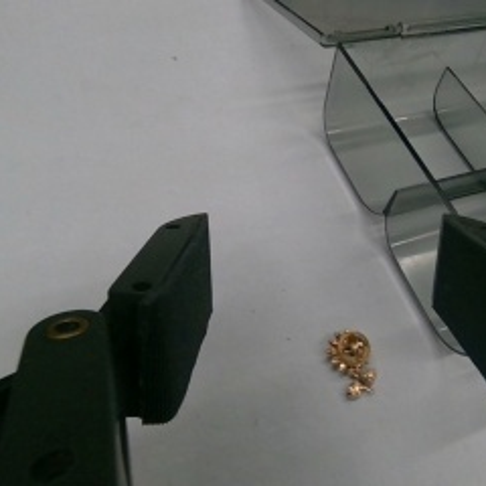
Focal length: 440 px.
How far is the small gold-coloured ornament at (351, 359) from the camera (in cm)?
14.4
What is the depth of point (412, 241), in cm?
17.2
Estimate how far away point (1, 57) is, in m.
0.20
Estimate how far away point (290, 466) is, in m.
0.13
